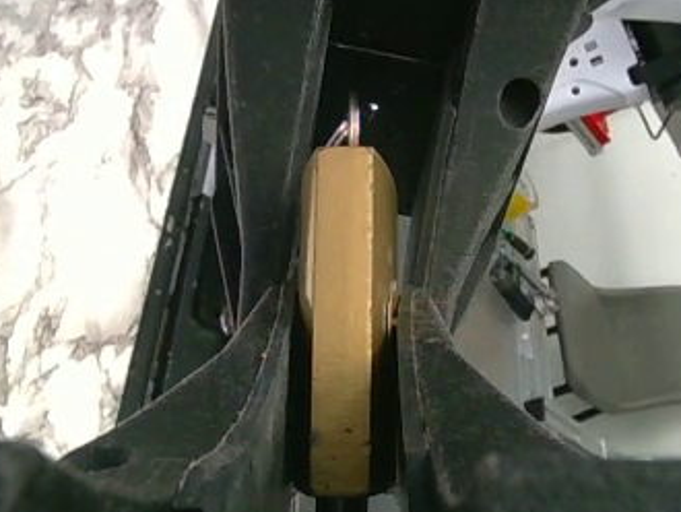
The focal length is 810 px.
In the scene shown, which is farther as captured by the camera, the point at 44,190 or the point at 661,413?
the point at 661,413

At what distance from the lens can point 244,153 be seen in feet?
0.50

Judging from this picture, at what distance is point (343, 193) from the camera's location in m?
0.12

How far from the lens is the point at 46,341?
1.635 ft

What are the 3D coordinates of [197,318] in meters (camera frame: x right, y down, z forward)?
(-0.103, 0.045, 0.598)

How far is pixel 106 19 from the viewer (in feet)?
2.07

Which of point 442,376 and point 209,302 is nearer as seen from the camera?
point 442,376

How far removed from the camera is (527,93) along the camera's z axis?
0.499ft

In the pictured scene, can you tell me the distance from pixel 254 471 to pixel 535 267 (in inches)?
42.51

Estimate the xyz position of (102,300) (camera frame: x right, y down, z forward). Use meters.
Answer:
(-0.155, 0.028, 0.541)

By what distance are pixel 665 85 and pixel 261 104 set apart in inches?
16.17

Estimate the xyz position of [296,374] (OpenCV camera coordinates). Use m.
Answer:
(-0.006, 0.017, 0.116)

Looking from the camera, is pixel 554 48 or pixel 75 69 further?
pixel 75 69

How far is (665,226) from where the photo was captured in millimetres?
2688

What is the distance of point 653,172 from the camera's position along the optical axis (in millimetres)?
2821

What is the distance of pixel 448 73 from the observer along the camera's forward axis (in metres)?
0.16

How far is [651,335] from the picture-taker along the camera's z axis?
2403mm

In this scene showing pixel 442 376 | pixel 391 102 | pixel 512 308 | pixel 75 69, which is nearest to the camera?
pixel 442 376

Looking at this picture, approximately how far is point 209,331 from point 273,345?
1.647 feet

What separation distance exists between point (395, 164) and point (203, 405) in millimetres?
110

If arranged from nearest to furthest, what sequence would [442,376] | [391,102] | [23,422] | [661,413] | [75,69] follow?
[442,376] < [391,102] < [23,422] < [75,69] < [661,413]

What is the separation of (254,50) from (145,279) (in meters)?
0.45

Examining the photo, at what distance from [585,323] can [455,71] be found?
2301 mm
